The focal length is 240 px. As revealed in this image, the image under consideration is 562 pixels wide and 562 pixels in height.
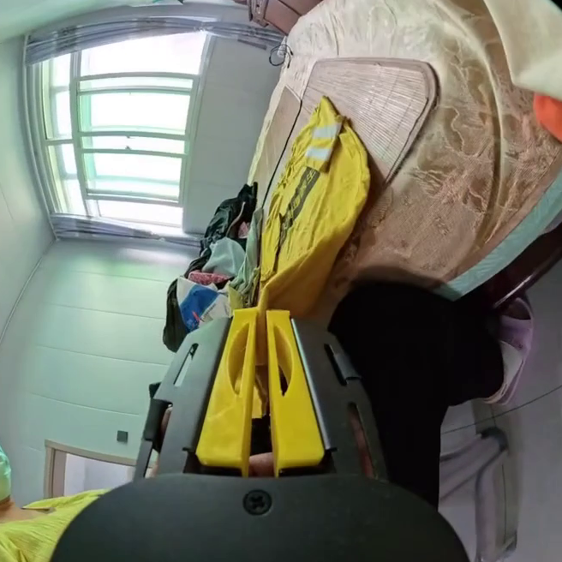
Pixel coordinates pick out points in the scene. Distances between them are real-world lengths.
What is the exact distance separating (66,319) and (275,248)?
2990 mm

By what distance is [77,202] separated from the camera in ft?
8.592

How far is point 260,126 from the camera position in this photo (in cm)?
222.5

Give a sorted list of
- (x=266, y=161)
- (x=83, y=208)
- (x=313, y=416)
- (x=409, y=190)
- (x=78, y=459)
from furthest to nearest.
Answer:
(x=83, y=208), (x=78, y=459), (x=266, y=161), (x=409, y=190), (x=313, y=416)

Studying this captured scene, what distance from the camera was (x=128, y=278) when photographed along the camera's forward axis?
9.286ft

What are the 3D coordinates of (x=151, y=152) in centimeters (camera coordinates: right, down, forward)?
(-147.4, -158.1, 237.2)

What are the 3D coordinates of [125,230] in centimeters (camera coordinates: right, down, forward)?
(-219.0, -79.5, 295.1)

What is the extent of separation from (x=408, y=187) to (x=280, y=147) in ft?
2.950

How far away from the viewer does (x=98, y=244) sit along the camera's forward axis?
2.923 m

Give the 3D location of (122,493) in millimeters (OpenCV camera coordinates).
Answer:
(-37, 49, 33)

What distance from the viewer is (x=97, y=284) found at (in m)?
2.591

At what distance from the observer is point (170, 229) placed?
3.230m

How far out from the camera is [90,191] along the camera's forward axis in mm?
2549

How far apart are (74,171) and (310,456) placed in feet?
12.723

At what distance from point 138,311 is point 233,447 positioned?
314.5cm

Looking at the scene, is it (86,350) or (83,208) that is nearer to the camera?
(86,350)

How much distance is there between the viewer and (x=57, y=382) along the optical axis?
1.716m

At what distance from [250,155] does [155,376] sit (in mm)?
2667

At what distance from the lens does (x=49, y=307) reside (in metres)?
2.130

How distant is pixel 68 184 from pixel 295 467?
4047 mm

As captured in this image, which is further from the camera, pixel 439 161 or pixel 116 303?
pixel 116 303

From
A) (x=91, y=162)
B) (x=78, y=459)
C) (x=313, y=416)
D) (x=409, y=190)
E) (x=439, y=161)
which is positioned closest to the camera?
(x=313, y=416)

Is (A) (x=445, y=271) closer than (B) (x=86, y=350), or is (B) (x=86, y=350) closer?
(A) (x=445, y=271)
